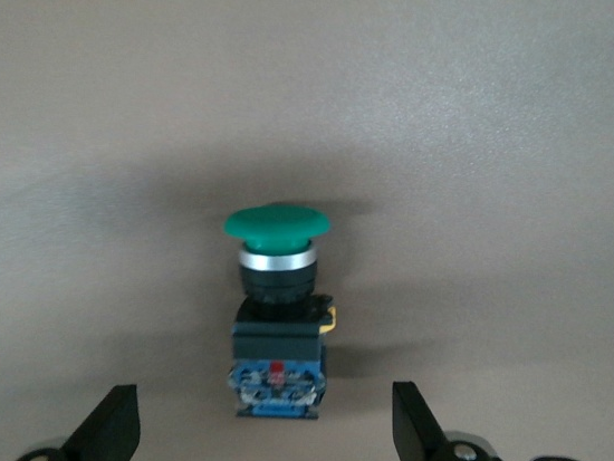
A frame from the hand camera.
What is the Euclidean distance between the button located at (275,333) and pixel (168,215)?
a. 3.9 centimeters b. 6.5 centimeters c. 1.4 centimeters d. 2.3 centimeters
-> b. 6.5 centimeters
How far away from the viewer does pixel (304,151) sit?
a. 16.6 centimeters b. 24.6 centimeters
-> a. 16.6 centimeters
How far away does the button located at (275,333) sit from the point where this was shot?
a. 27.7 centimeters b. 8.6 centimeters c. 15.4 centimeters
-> c. 15.4 centimeters
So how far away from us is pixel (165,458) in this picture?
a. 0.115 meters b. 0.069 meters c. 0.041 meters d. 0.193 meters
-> d. 0.193 meters
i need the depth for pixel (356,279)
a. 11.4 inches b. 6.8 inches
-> b. 6.8 inches
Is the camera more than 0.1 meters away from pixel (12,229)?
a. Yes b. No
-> a. Yes
